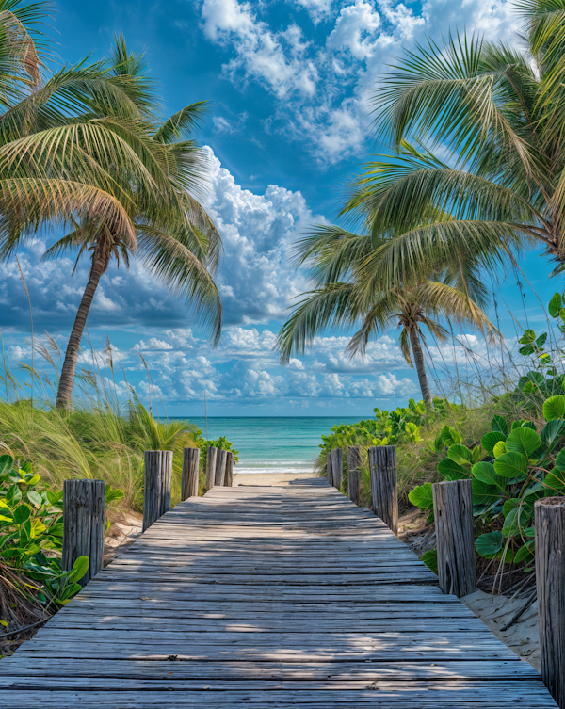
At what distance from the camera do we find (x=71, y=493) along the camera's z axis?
2.71 m

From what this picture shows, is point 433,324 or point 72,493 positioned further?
point 433,324

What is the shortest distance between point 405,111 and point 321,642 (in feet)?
24.3

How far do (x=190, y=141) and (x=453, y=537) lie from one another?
11770 mm

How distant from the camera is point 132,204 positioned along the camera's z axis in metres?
9.32

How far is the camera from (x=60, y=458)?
15.5 ft

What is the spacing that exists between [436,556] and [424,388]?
27.1 feet

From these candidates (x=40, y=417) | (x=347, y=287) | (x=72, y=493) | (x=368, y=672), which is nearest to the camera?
(x=368, y=672)

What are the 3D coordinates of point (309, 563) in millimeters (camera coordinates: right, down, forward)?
(184, 1432, 2990)

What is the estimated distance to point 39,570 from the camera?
245 cm

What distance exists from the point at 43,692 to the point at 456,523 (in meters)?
2.10

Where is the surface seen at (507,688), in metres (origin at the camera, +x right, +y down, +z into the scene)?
(0.85, 1.26, 1.64)

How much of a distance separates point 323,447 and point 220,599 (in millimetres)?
9053

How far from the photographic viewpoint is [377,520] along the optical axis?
402 centimetres

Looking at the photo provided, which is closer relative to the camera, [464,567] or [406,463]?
[464,567]

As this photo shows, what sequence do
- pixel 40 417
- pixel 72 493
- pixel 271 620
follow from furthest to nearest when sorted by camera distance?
pixel 40 417
pixel 72 493
pixel 271 620

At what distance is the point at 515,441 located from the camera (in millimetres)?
2389

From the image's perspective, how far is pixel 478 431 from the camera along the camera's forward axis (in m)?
4.04

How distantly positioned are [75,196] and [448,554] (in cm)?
642

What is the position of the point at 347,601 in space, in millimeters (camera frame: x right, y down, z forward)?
(358, 1369, 2422)

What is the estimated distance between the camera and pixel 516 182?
25.5 feet

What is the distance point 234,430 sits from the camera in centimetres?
4538

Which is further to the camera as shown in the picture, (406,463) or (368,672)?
(406,463)
